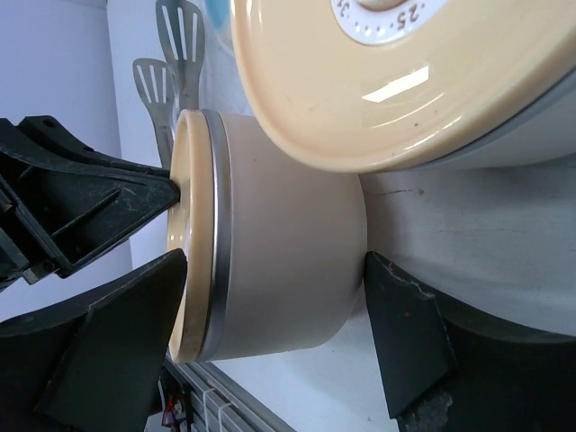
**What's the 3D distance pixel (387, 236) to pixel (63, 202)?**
192 millimeters.

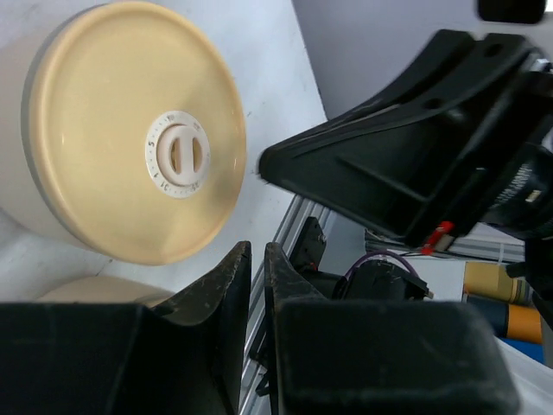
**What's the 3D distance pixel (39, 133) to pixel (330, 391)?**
124 millimeters.

